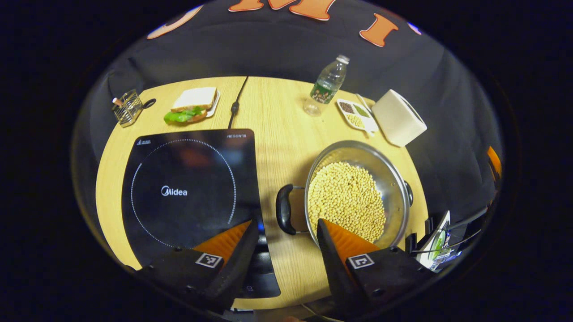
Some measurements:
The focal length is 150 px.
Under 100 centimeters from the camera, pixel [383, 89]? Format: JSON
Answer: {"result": true}
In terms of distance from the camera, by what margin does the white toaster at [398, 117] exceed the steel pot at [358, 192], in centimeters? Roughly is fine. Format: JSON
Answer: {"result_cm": 8}
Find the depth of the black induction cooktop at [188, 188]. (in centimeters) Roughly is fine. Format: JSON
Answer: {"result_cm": 17}
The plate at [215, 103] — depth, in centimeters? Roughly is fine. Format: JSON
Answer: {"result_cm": 31}
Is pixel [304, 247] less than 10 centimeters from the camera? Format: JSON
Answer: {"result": false}
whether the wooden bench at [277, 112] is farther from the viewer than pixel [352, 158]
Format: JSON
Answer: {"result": true}
